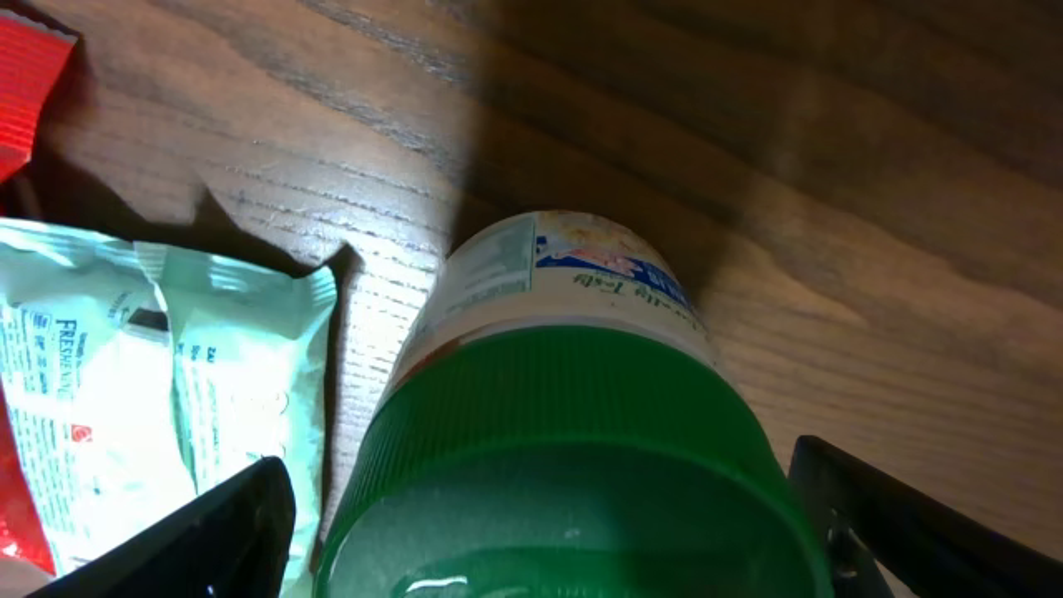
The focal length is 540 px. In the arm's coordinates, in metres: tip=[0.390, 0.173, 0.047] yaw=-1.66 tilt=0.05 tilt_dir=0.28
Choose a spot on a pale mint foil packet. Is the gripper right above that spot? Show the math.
Pale mint foil packet: at (205, 326)
Going straight down, the gripper lands at: (531, 346)
Gap right in the picture ≈ -0.076 m
Gap up in the picture ≈ 0.014 m
Picture right, in the arm's axes = (cos(yaw), sin(yaw)) = (cos(-1.66), sin(-1.66)) = (-0.089, -0.996)
Picture up, in the arm's axes = (-sin(yaw), cos(yaw)) = (0.996, -0.089)
Move = gap right × picture right + gap up × picture up = -0.076 × (-0.089, -0.996) + 0.014 × (0.996, -0.089) = (0.021, 0.074) m
Goal = tip + move = (0.390, 0.173) + (0.021, 0.074) = (0.411, 0.247) m
Distance to move = √(0.021² + 0.074²) = 0.077 m
Lined up (within 0.02 m)? 0.077 ≥ 0.02, so no
